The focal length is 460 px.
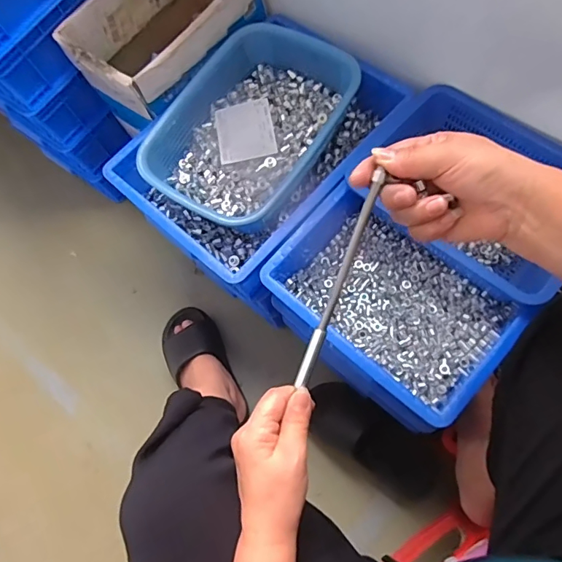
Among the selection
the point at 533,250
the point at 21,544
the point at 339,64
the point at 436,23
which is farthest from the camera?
the point at 21,544

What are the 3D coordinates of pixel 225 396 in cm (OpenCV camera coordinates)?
(-8.8, 18.5, 73.8)

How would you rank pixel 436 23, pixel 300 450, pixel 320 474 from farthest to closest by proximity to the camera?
pixel 320 474 → pixel 436 23 → pixel 300 450

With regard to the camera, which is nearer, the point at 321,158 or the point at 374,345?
the point at 374,345

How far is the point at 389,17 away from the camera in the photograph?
66.5 centimetres

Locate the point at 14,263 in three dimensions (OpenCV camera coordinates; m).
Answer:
(-0.626, -0.042, 1.093)

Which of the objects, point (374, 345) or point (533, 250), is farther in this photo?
point (374, 345)

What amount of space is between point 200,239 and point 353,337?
11.49 inches

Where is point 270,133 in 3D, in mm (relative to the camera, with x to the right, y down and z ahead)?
(-16, -235, 717)

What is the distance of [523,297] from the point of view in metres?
0.538

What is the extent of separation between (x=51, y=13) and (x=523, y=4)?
697 millimetres

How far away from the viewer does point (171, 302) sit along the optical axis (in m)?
1.002

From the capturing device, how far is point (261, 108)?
73.7 cm

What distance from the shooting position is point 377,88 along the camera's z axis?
71.1cm

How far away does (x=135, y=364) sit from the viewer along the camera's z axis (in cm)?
99.1

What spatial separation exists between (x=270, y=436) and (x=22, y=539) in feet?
2.558

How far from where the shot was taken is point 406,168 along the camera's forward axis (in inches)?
13.47

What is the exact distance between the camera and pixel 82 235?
1.091 metres

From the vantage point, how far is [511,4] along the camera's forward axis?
548mm

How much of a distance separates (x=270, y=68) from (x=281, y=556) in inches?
29.06

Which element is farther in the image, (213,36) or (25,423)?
(25,423)

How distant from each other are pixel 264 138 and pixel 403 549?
65.9 centimetres

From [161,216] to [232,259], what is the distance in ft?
0.409
